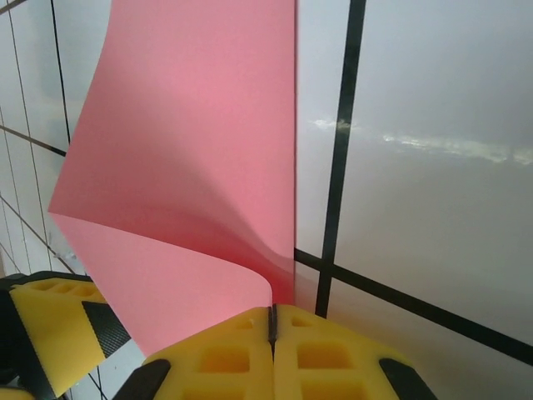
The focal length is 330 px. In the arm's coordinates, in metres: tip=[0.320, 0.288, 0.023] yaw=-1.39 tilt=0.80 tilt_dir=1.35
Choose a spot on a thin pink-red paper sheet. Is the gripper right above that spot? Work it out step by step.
Thin pink-red paper sheet: pixel (172, 203)
Going straight down, the gripper lands at: (298, 310)
Gap right in the picture ≈ -0.055 m
Gap up in the picture ≈ 0.029 m
Picture right, in the arm's axes = (cos(yaw), sin(yaw)) = (cos(-1.39), sin(-1.39)) = (0.180, -0.984)
Picture up, in the arm's axes = (-sin(yaw), cos(yaw)) = (0.984, 0.180)
Move = gap right × picture right + gap up × picture up = -0.055 × (0.180, -0.984) + 0.029 × (0.984, 0.180) = (0.019, 0.059) m
New position = tip + move = (0.320, 0.288) + (0.019, 0.059) = (0.339, 0.347) m
Length of the move = √(0.019² + 0.059²) = 0.062 m
Lined up (within 0.02 m)? 0.062 ≥ 0.02, so no
